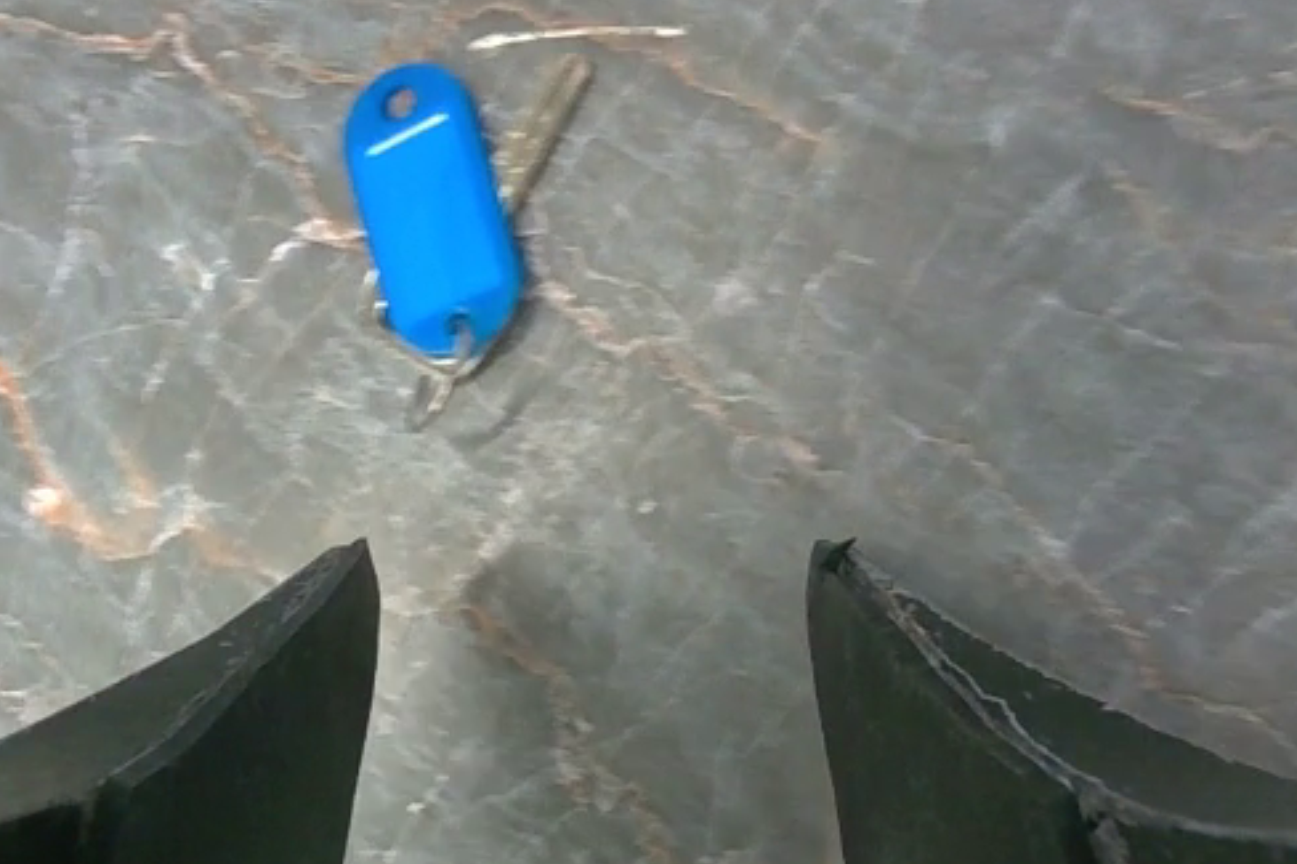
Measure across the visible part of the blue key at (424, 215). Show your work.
Actual span ≈ 2.1 cm
Endpoints: (365, 232), (498, 196)
Span in the image = √((498 - 365)² + (232 - 196)²) = 138 px
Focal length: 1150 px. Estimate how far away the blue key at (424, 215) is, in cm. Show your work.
Distance from the camera = focal length × actual span / span in the image = 1150 × 2.1 / 138 = 17.5 cm
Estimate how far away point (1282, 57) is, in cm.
14.7
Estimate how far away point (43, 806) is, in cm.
6.7
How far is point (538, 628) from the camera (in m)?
0.166
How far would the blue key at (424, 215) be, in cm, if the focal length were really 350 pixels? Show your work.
Distance from the camera = focal length × actual span / span in the image = 350 × 2.1 / 138 = 5.3 cm
